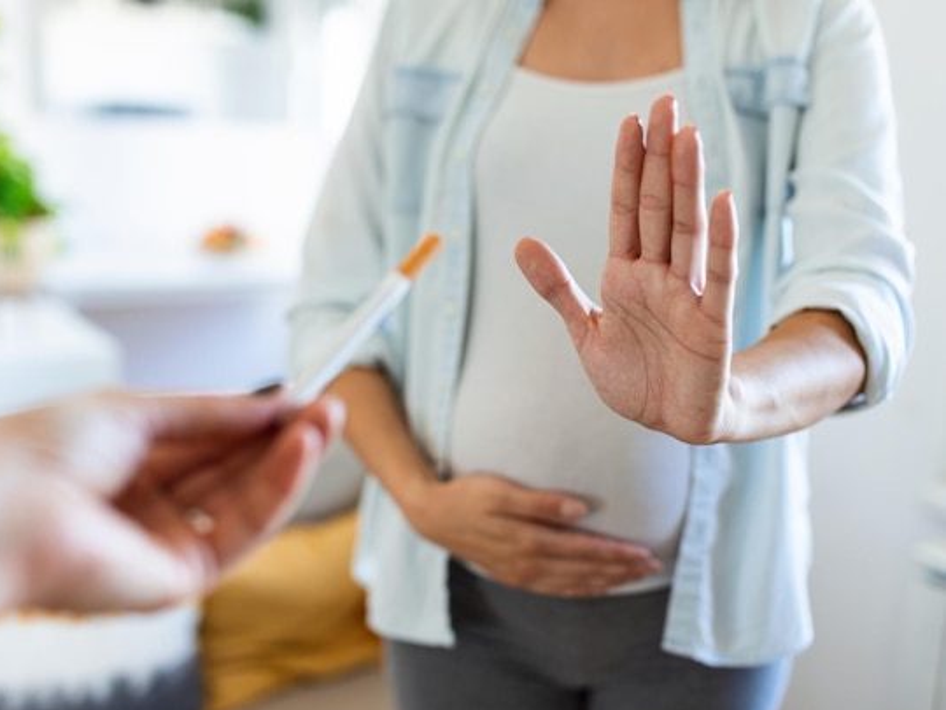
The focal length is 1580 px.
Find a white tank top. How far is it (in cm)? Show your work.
Pixel: (526, 332)
Edge pixels: (529, 72), (624, 588)
Apparent size = √((624 - 529)² + (588 - 72)²) = 525 px
Real size ≈ 37.0 cm
Depth = focal length · real size / apparent size = 1580 · 37.0 / 525 = 111.4 cm
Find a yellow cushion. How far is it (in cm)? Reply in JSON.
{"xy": [286, 617], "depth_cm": 214.5}
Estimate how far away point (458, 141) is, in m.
1.187
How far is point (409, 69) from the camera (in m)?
1.218
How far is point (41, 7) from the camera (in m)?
3.011
